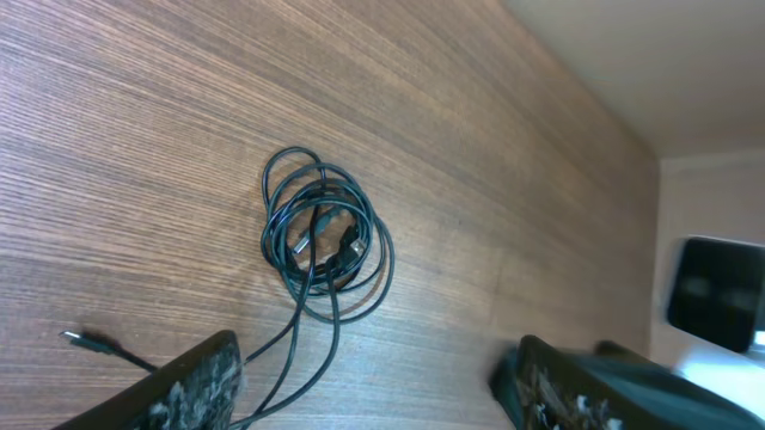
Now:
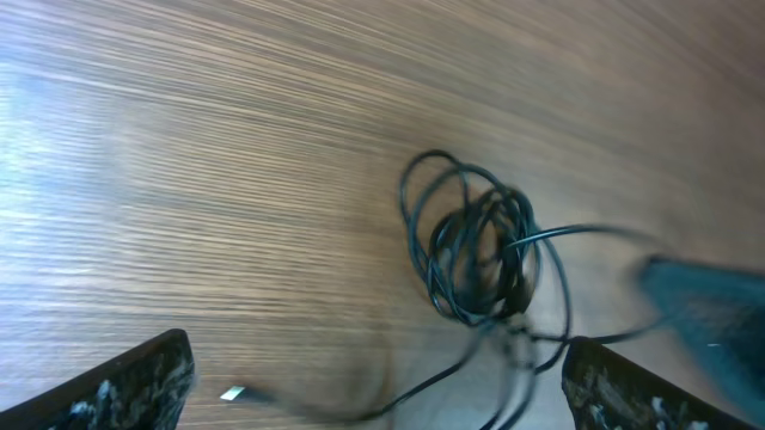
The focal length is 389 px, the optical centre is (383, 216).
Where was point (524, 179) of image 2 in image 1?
[377, 186]
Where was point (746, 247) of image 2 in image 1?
[554, 270]
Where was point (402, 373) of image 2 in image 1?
[248, 337]
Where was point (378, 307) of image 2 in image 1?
[231, 276]
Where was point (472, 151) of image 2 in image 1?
[334, 156]
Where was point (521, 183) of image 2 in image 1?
[375, 188]
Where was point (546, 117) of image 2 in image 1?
[401, 141]
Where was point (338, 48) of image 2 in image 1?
[223, 50]
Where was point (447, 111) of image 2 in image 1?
[315, 120]
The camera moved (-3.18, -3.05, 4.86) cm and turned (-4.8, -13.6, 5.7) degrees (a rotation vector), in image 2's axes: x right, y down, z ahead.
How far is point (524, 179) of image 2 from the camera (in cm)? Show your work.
In image 1: (377, 186)
Lens distortion: small
Corrected for the turn = (377, 186) rotated by (4.8, 13.6, -5.7) degrees = (466, 148)
Parallax in x = 466 − 524 = -58 px
Pixels from centre = 466 − 383 = 83 px
Depth = (focal length × move right − pixels from centre × move ahead) / parallax = (389 × (-3.18) − 83 × 4.86) / (-58) = (-1237.02 − 403.38) / (-58) = -1640.4 / (-58) = 28.3 cm
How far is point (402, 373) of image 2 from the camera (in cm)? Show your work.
In image 1: (248, 337)
Lens distortion: small
Corrected for the turn = (248, 337) rotated by (4.8, 13.6, -5.7) degrees = (357, 305)
Parallax in y = 305 − 373 = -68 px
Pixels from centre = 305 − 216 = 89 px
Depth = (focal length × move down − pixels from centre × move ahead) / parallax = (389 × (-3.05) − 89 × 4.86) / (-68) = (-1186.45 − 432.54) / (-68) = -1618.99 / (-68) = 23.8 cm
